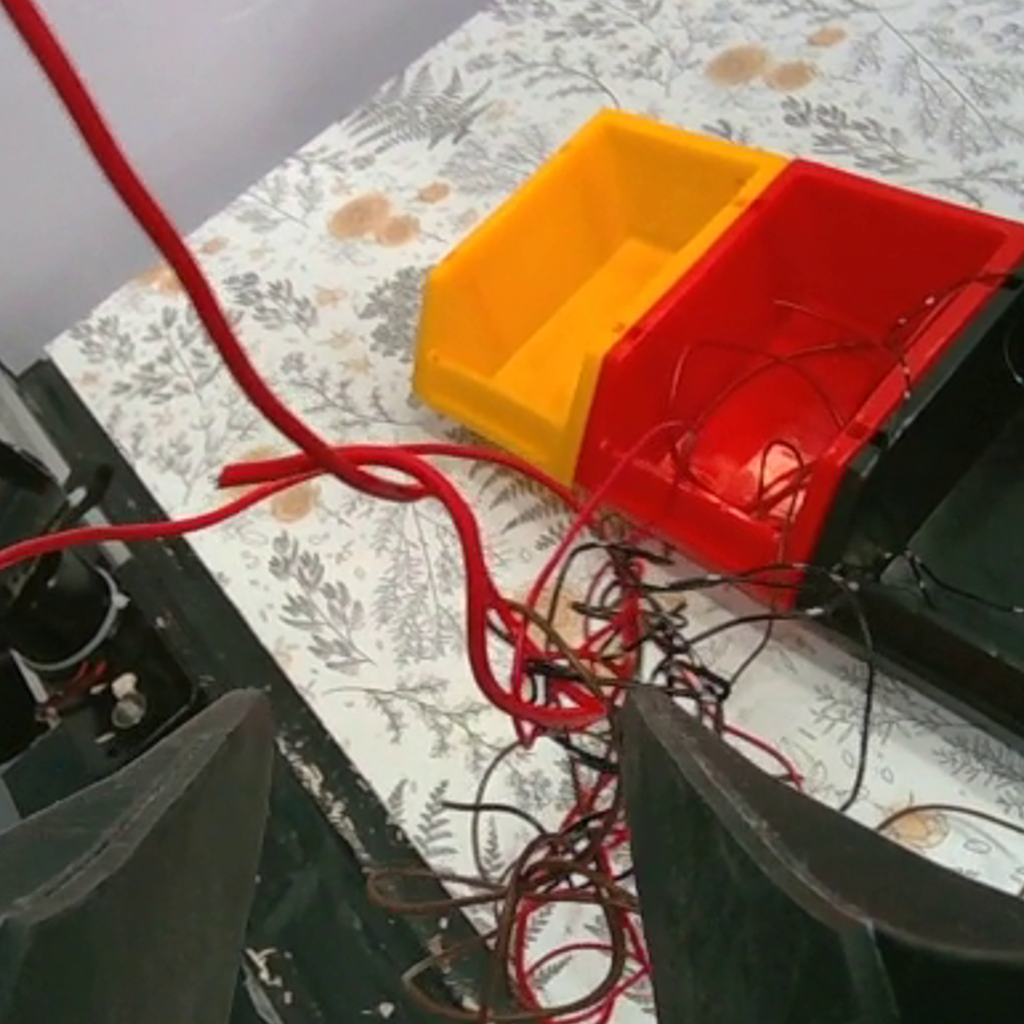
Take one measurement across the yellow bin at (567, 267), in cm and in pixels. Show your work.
True size ~ 18.2 cm
Edges: (468, 424), (670, 127)
Apparent size = sqrt((670 - 468)**2 + (424 - 127)**2) = 359 px
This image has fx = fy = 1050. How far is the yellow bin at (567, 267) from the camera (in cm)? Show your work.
Depth = focal length * true size / apparent size = 1050 * 18.2 / 359 = 53.2 cm
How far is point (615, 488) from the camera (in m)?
0.475
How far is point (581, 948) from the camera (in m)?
0.406
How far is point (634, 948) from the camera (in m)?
0.397
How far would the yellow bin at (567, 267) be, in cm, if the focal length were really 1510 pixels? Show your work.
Depth = focal length * true size / apparent size = 1510 * 18.2 / 359 = 76.6 cm
